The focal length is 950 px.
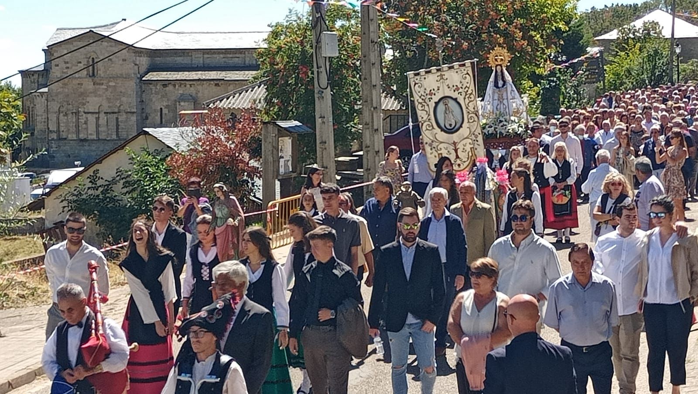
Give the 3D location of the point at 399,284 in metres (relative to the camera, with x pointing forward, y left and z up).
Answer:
(7.46, -0.40, -0.68)

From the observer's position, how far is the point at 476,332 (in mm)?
6273

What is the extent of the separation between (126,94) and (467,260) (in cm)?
7245

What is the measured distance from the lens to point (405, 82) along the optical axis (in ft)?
115

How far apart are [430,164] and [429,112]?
78 cm

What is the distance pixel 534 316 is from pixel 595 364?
1855 millimetres

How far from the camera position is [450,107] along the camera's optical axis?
1407cm

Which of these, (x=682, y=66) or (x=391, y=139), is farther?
(x=682, y=66)

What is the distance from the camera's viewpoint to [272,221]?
16.8m

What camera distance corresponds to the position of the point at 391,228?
33.1 ft

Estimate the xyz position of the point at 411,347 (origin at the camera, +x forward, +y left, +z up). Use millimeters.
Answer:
(9406, -617, -1480)

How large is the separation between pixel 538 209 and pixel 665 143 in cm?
670

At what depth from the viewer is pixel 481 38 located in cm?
3186

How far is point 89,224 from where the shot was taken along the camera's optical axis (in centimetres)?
3212

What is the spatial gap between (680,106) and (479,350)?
19.0 metres

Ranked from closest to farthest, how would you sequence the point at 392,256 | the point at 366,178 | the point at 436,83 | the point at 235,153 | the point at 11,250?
the point at 392,256
the point at 436,83
the point at 366,178
the point at 235,153
the point at 11,250

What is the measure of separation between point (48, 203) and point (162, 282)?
2718 cm

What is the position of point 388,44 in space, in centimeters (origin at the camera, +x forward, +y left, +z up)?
(3350, -139, 535)

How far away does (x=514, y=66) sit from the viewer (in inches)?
1346

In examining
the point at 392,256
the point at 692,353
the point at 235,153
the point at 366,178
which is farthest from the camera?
the point at 235,153

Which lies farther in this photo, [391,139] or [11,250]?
[11,250]

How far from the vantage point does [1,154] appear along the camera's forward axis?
13.7 metres
